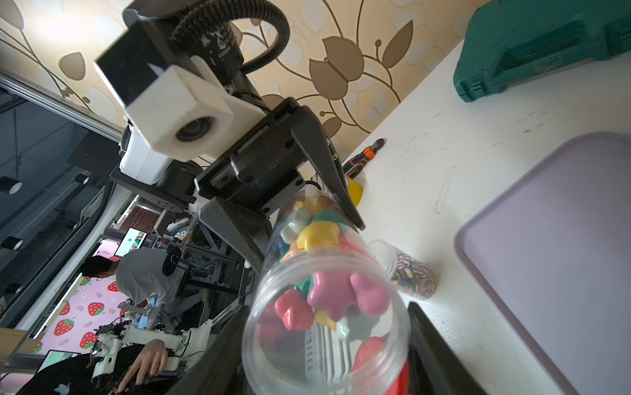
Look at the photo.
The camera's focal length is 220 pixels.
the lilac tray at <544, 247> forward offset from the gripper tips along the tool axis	14.7 centimeters
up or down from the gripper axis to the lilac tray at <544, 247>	down
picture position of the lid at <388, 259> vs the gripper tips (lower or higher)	higher
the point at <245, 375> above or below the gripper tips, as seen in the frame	below
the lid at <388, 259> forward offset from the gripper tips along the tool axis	16.3 centimeters
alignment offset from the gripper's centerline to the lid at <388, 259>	8.8 centimeters right and 11.5 centimeters down
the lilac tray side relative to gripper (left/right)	right
